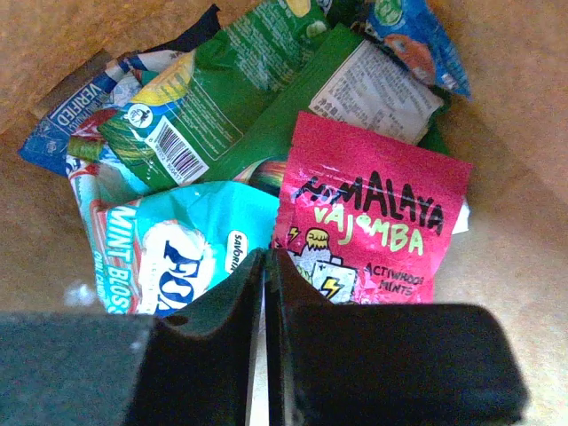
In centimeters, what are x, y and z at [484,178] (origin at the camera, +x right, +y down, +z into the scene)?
(11.8, -2.2, 20.5)

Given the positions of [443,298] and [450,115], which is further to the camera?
[450,115]

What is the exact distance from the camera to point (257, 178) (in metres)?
0.17

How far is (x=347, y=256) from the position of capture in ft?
0.54

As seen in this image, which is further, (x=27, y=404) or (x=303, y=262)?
(x=303, y=262)

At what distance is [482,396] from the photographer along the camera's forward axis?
3.0 centimetres

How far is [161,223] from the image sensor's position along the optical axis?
0.541ft

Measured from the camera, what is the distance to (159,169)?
18.3 centimetres

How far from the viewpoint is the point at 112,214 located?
0.542ft

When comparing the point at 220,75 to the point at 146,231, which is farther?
the point at 220,75

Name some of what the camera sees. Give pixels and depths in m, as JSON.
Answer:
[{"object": "teal packet", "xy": [169, 248], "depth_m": 0.165}, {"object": "pink-red packet", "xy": [373, 222], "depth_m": 0.162}]

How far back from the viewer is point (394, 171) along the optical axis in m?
0.16

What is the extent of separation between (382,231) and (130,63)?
0.594 feet

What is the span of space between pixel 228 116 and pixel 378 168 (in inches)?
3.24

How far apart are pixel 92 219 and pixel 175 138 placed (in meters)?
0.06

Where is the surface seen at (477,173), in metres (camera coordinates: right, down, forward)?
(0.115, -0.026, 0.208)

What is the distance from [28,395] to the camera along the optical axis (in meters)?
0.03

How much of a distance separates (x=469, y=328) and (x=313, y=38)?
199mm
